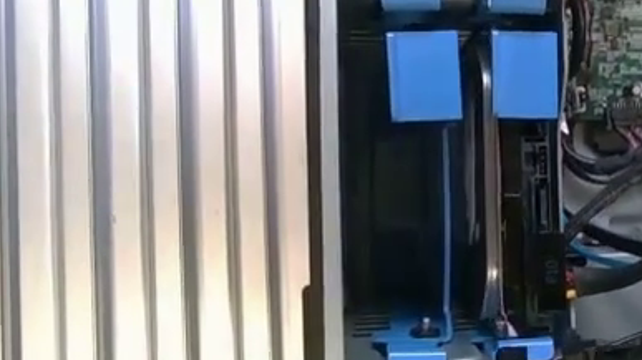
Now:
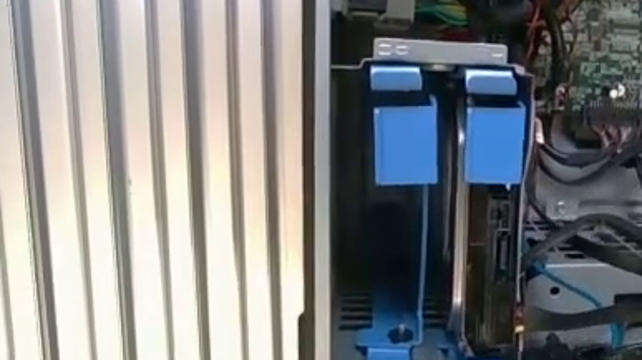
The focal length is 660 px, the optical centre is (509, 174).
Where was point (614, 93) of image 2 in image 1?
[637, 93]
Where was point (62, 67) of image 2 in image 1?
[45, 96]
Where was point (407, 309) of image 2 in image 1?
[430, 316]
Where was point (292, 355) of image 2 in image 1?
out of view
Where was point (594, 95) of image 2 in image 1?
[616, 96]
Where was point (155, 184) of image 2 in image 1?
[142, 221]
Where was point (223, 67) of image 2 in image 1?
[218, 90]
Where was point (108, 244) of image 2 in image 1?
[87, 291]
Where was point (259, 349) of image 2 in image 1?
out of view
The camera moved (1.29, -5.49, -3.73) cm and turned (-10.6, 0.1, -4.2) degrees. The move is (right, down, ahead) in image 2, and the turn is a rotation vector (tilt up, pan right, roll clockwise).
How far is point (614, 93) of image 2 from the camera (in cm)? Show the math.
Match in image 1: (637, 93)
Lens distortion: small
With the camera's turn undone = (637, 93) rotated by (10.6, -0.1, 4.2) degrees = (651, -25)
Disparity in y = -25 - 93 = -118 px
Pixels from centre = -25 - 174 = -199 px
Depth = (focal length · move down - pixels from centre · move ahead) / disparity = (660 · (-5.49) - (-199) · (-3.73)) / (-118) = (-3623.4 - 742.27) / (-118) = -4365.67 / (-118) = 37.0 cm
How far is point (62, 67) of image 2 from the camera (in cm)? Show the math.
Match in image 1: (45, 96)
Lens distortion: too large to triangulate
Estimated depth ≈ 33.6 cm
